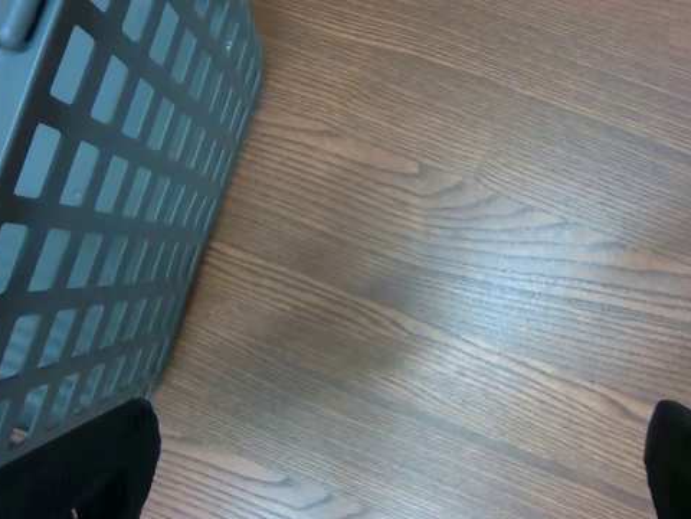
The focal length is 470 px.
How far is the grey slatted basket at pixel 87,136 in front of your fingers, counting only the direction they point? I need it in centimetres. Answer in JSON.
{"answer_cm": 11.4}
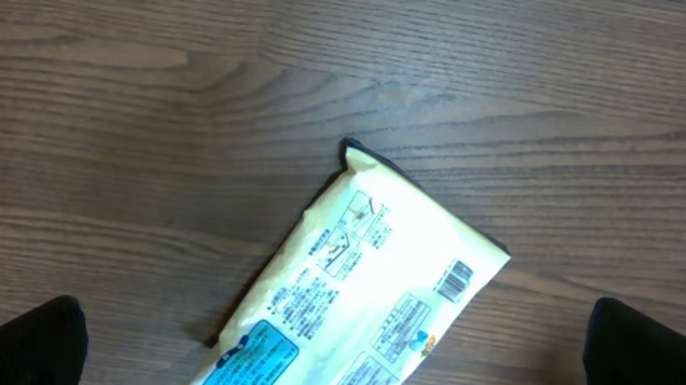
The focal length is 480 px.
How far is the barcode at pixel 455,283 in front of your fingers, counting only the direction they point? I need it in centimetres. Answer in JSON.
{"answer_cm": 17.1}
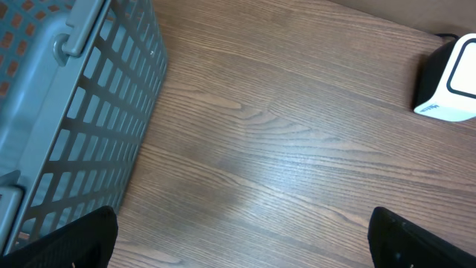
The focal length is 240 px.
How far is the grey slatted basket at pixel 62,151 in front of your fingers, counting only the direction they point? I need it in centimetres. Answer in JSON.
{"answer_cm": 9.8}
